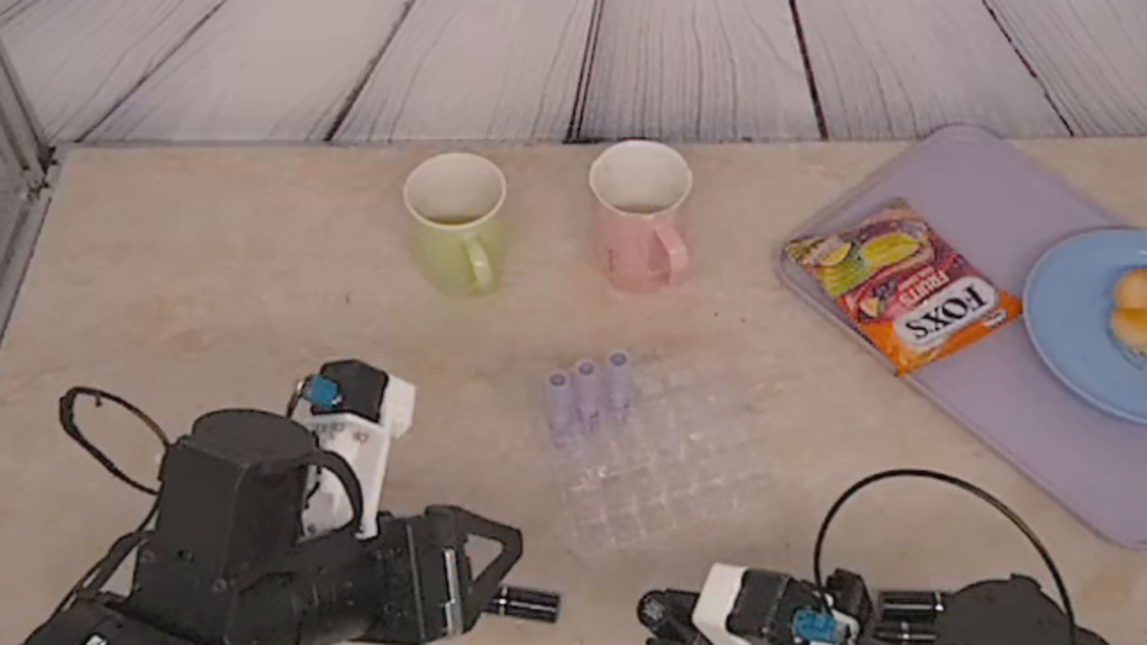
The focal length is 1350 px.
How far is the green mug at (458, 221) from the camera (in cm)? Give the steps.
Actual size ≈ 12.5 cm
Edge pixels: (458, 146), (458, 296)
Size in the image = 296 − 146 = 150 px
Distance from the camera = focal length × actual size / size in the image = 1350 × 12.5 / 150 = 112.5 cm
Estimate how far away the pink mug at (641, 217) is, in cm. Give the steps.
Actual size ≈ 12.8 cm
Edge pixels: (641, 138), (641, 296)
Size in the image = 296 − 138 = 158 px
Distance from the camera = focal length × actual size / size in the image = 1350 × 12.8 / 158 = 109.4 cm
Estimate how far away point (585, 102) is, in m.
1.241
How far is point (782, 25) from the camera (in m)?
1.166
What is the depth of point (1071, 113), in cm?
124.9
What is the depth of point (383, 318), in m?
1.113
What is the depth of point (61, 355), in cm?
109.9
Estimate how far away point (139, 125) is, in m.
1.262
